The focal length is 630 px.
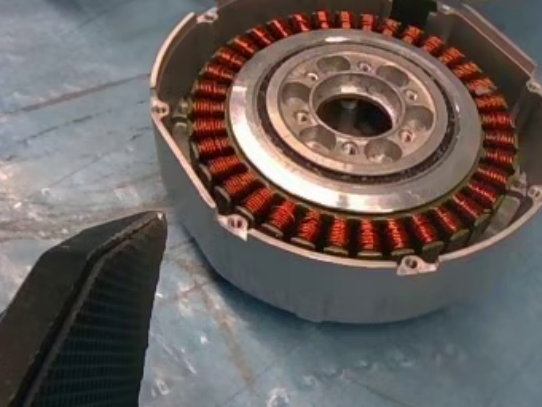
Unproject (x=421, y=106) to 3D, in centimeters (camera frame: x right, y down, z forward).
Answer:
(3.8, -2.4, 15.7)

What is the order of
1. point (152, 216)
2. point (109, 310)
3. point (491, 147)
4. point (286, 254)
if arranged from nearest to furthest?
point (109, 310), point (152, 216), point (286, 254), point (491, 147)

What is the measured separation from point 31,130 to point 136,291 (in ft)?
0.352

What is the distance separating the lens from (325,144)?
150mm

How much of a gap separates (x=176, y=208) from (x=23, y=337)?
0.103m

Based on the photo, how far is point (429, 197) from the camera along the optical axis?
0.141m

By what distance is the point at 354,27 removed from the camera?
178 millimetres

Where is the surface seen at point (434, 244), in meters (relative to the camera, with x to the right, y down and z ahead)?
(0.036, 0.009, 0.135)

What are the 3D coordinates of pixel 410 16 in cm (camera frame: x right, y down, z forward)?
(4.1, -5.4, 17.9)

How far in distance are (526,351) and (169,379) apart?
0.084 m

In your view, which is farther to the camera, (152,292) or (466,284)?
(466,284)

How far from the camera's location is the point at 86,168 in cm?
17.6

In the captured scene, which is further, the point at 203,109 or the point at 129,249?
the point at 203,109

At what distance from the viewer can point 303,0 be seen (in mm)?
179

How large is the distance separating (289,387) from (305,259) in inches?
1.36

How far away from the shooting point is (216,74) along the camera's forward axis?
0.161 metres

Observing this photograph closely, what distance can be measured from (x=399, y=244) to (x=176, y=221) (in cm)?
6.2

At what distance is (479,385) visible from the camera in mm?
147

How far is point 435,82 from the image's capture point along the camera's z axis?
0.163m

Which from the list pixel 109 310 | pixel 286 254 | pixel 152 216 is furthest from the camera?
pixel 286 254

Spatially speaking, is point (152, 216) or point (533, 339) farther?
point (533, 339)

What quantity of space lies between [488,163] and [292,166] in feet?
0.158

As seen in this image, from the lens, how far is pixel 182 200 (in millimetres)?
149
